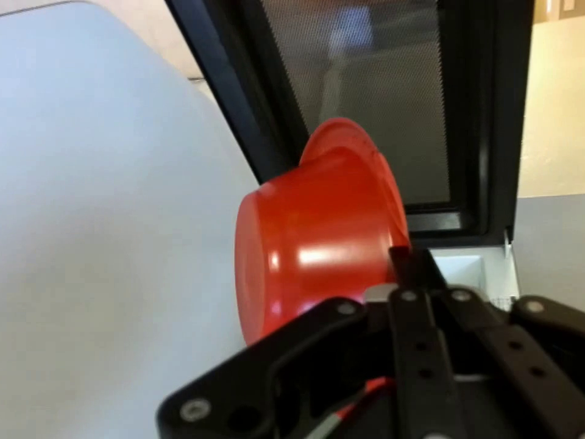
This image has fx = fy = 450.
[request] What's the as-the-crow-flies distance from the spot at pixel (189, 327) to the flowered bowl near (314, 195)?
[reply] not in this picture
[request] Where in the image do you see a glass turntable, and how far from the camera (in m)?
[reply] glass turntable not found
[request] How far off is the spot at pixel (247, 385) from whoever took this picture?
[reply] 0.093 metres
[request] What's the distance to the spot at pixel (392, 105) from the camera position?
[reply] 0.438 metres
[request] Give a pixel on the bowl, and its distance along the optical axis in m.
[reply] (319, 238), 0.183 metres
